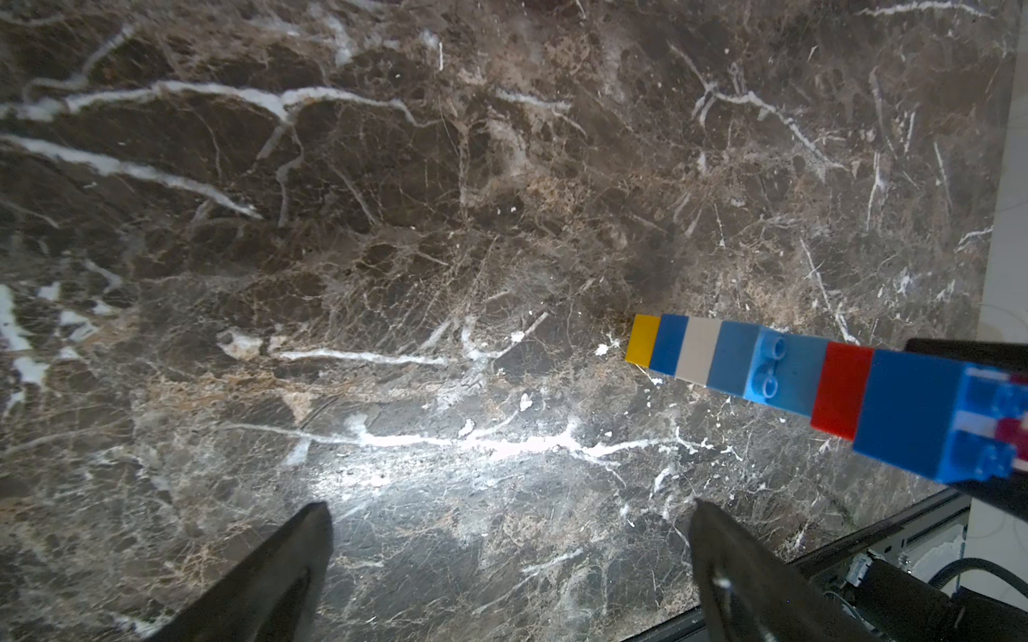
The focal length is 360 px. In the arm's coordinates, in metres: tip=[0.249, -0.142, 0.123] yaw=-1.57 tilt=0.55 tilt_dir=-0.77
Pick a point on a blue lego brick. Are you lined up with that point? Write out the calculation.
Blue lego brick: at (672, 324)
Going straight down, the gripper lands at: (428, 401)
Offset right in the picture ≈ 0.128 m
Offset up in the picture ≈ 0.040 m
Picture right, in the arm's axes = (cos(yaw), sin(yaw)) = (cos(-1.57), sin(-1.57)) = (0.001, -1.000)
Picture up, in the arm's axes = (-sin(yaw), cos(yaw)) = (1.000, 0.001)
Move = offset right × picture right + offset up × picture up = 0.128 × (0.001, -1.000) + 0.040 × (1.000, 0.001) = (0.040, -0.128) m
New position = tip + move = (0.249, -0.142) + (0.040, -0.128) = (0.289, -0.270) m
Distance to move = √(0.040² + (-0.128)²) = 0.134 m
Lined up (within 0.02 m)? 0.134 ≥ 0.02, so no
